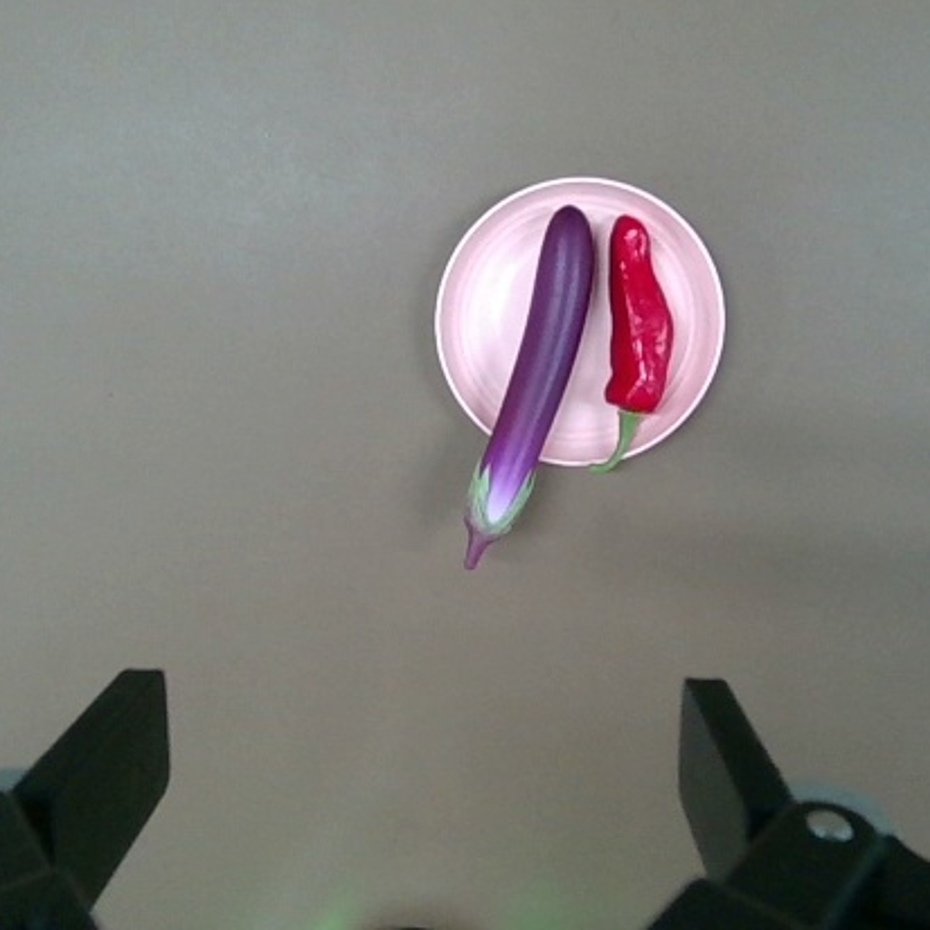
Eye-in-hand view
Q1. Does reaching the long glossy purple eggplant mean moving the hand left or right?
A1. right

Q2. Work out where to send the fingers, relative to themselves, to reach the red chili. Report lengths in meters. Count right and up and forward as positive.
A2. +0.117, +0.058, +0.427

Q3. How much farther forward along the gripper's pointing direction is the long glossy purple eggplant than the fingertips? Report lengths in meters.
A3. 0.402

